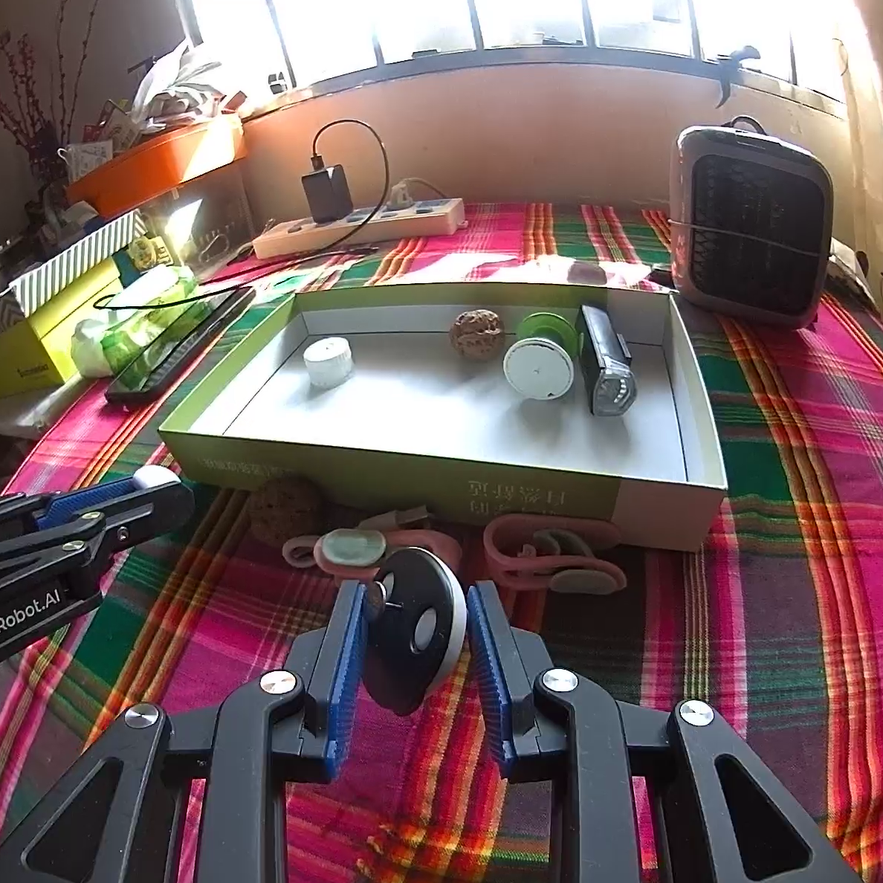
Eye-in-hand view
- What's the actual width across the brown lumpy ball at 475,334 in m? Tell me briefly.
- About 0.029 m across.
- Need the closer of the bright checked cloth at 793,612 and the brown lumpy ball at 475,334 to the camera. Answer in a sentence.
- It's the bright checked cloth.
